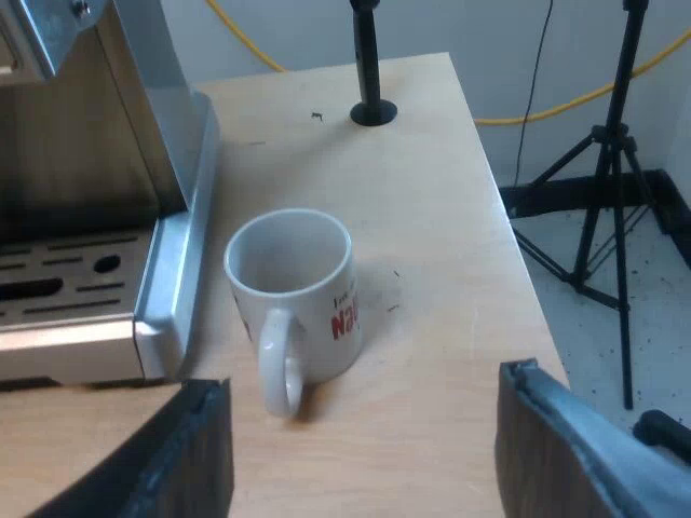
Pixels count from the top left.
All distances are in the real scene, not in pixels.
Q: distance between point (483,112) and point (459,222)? 0.96 meters
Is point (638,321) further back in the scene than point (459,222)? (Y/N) Y
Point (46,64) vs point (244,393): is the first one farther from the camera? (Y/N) N
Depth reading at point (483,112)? 1.46 meters
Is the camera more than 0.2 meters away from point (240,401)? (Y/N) Y
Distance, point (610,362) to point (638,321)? 0.15 meters
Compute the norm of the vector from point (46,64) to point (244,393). 0.24 meters
